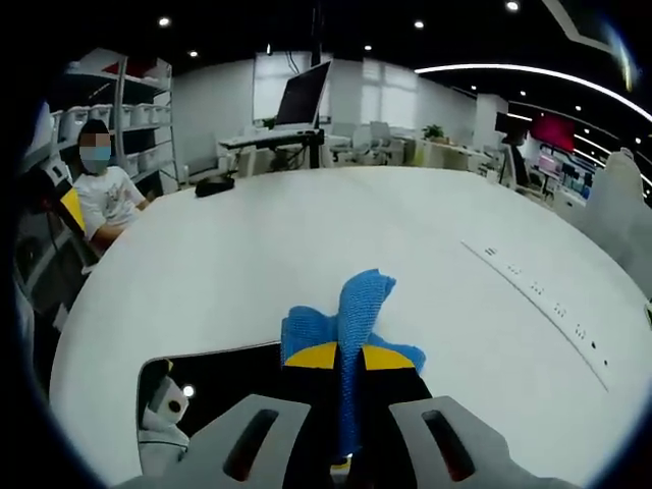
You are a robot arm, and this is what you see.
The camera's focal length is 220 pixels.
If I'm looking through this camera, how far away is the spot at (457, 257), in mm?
225 millimetres

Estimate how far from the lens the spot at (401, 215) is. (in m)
0.319 metres

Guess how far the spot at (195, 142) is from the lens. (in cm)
205.3 centimetres

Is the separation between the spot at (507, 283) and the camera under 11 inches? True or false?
True

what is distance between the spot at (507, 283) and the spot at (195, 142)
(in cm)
312.6 centimetres

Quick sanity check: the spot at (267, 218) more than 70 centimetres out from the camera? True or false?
False

